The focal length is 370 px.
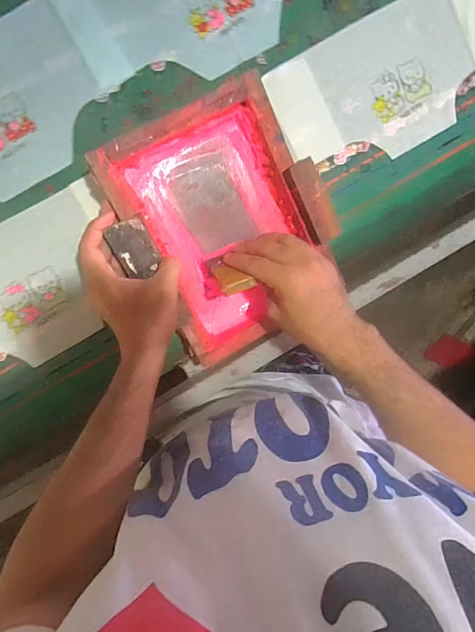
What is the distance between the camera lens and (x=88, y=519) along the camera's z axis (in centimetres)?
33.4

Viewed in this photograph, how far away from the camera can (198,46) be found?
455 mm

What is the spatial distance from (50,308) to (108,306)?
0.14 m

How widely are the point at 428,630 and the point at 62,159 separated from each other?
52.2cm

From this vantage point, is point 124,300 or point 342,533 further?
point 124,300

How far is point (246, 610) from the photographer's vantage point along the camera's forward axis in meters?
0.19

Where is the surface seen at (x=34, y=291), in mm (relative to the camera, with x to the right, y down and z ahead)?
(-251, -31, 462)

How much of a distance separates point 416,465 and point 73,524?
29.5cm

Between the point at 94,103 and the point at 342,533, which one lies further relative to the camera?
the point at 94,103

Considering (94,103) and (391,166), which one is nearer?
(94,103)

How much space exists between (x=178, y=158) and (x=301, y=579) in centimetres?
41.0

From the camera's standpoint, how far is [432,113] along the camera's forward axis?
0.50 m

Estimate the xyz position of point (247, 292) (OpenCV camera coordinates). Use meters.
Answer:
(0.013, -0.030, 0.479)

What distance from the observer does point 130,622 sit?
0.640 ft

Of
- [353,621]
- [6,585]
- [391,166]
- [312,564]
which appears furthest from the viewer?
[391,166]

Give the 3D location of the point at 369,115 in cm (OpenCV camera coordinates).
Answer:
(17.2, -26.2, 48.7)

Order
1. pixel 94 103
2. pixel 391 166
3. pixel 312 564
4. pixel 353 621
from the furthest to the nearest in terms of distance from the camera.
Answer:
1. pixel 391 166
2. pixel 94 103
3. pixel 312 564
4. pixel 353 621

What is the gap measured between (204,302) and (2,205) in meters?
0.26

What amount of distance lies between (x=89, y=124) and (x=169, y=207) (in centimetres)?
14.0

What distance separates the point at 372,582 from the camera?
0.18m

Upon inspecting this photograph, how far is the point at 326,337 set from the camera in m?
0.37

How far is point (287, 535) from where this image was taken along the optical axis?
0.23 meters

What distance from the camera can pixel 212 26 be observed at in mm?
454
